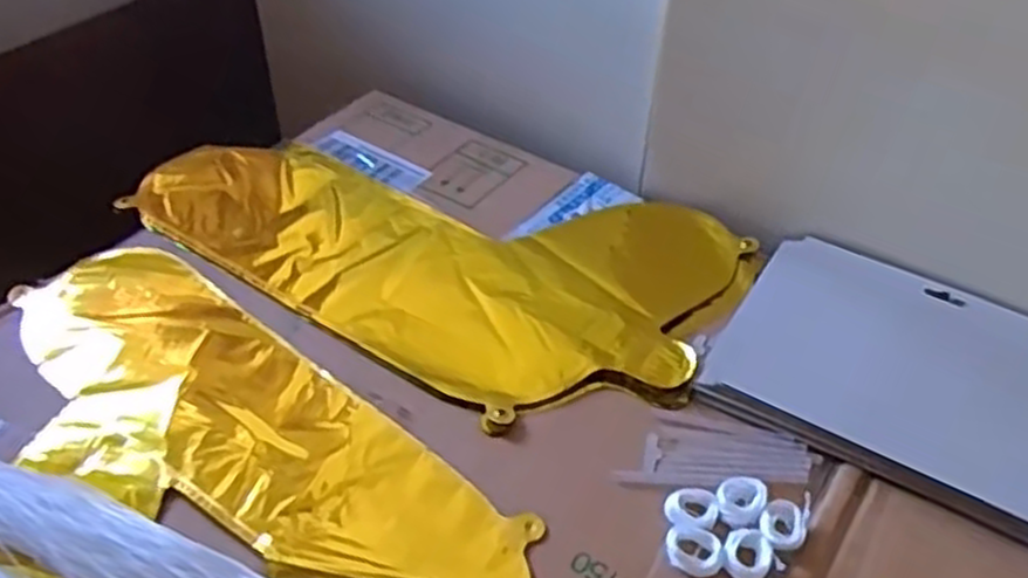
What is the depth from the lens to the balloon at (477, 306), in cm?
62.1
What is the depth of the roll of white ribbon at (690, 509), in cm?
46.8
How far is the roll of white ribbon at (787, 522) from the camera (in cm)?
46.5
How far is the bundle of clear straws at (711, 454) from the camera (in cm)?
49.6
